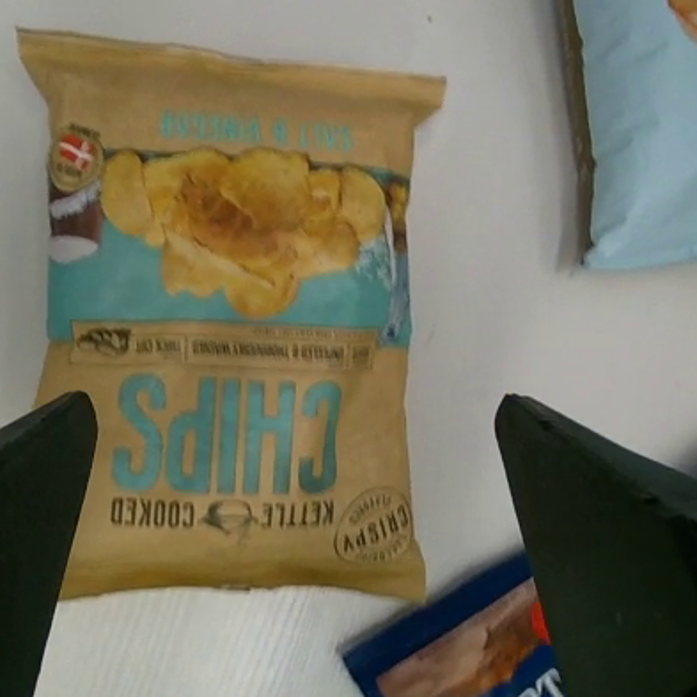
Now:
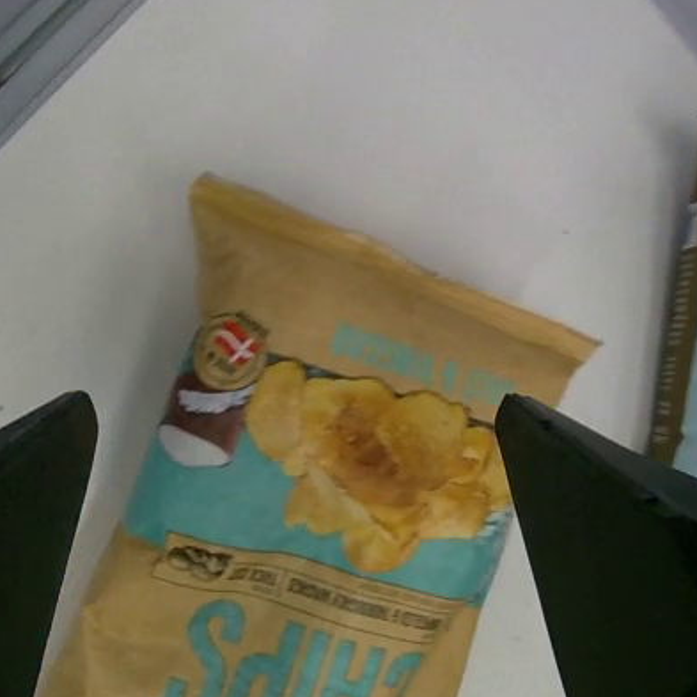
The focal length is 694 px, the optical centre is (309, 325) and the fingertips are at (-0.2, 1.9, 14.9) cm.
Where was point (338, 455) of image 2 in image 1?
[191, 219]
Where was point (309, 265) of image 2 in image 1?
[125, 74]
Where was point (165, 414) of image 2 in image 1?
[50, 231]
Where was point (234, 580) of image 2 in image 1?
[143, 353]
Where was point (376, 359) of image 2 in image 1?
[204, 132]
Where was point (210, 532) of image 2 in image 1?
[103, 312]
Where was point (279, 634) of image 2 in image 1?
[195, 391]
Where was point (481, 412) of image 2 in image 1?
[320, 156]
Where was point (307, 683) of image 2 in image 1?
[230, 426]
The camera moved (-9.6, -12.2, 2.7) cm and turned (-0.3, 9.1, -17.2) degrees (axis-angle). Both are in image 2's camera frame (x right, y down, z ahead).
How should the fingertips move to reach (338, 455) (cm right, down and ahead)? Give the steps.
In image 1: (191, 219)
Lens distortion: small
Corrected for the turn = (191, 219) rotated by (0.3, -9.1, 17.2) degrees = (114, 163)
Parallax in y = 163 - 455 = -292 px
Pixels from centre = 163 - 325 = -162 px
Depth = (focal length * move down - pixels from centre * move ahead) / parallax = (694 * (-12.2) - (-162) * 2.7) / (-292) = (-8466.8 - (-437.4)) / (-292) = -8029.4 / (-292) = 27.5 cm
Right of the camera = (x - centre x) * depth / focal length = (338 - 309) * 27.5 / 694 = 1.1 cm
Down from the camera = (y - centre y) * depth / focal length = (455 - 325) * 27.5 / 694 = 5.2 cm
From the fingertips = (right, down, depth) - fingertips = (1.1, 5.2, 27.5) - (-0.2, 1.9, 14.9) = (1.3, 3.3, 12.6) cm
Between the fingers? no
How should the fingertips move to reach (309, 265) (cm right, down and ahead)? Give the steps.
In image 1: (125, 74)
Lens distortion: small
Corrected for the turn = (125, 74) rotated by (0.3, -9.1, 17.2) degrees = (92, -4)
Parallax in y = -4 - 265 = -269 px
Pixels from centre = -4 - 325 = -329 px
Depth = (focal length * move down - pixels from centre * move ahead) / parallax = (694 * (-12.2) - (-329) * 2.7) / (-269) = (-8466.8 - (-888.3)) / (-269) = -7578.5 / (-269) = 28.2 cm
Right of the camera = (x - centre x) * depth / focal length = (309 - 309) * 28.2 / 694 = 0.0 cm
Down from the camera = (y - centre y) * depth / focal length = (265 - 325) * 28.2 / 694 = -2.4 cm
From the fingertips = (right, down, depth) - fingertips = (0.0, -2.4, 28.2) - (-0.2, 1.9, 14.9) = (0.2, -4.3, 13.3) cm
Between the fingers? no
